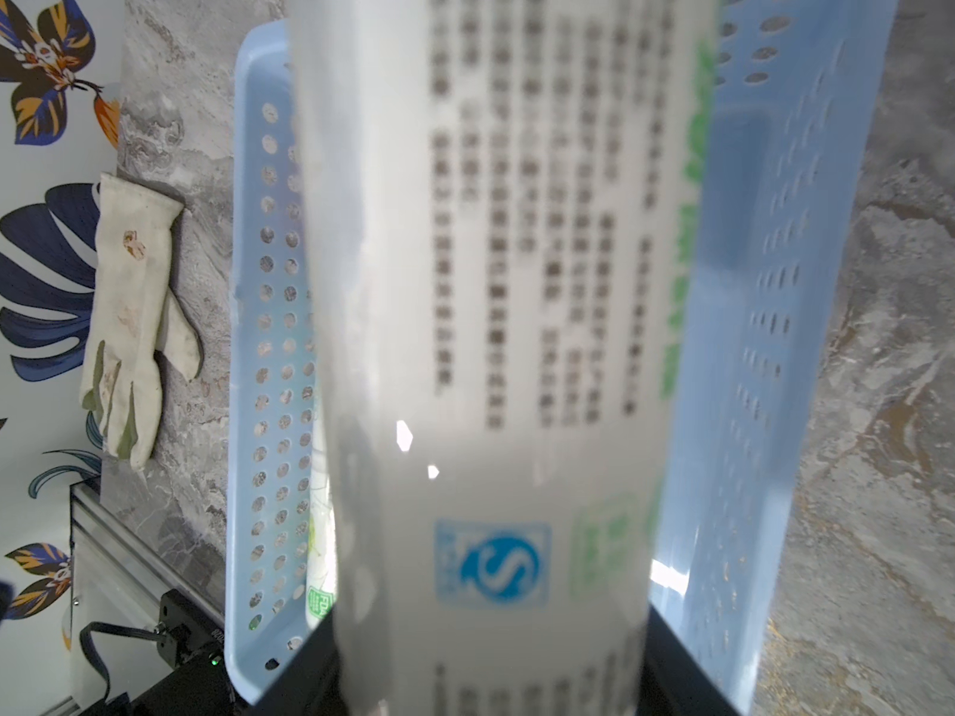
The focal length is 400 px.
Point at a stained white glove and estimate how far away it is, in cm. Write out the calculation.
Location: (133, 323)
Edge pixels: (132, 465), (158, 194)
Size in the image = √((158 - 132)² + (465 - 194)²) = 272 px
Physical size ≈ 24.2 cm
Distance = focal length · physical size / size in the image = 400 · 24.2 / 272 = 35.6 cm
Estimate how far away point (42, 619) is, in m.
0.48
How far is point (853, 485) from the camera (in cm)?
17.7
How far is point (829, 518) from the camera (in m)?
0.18
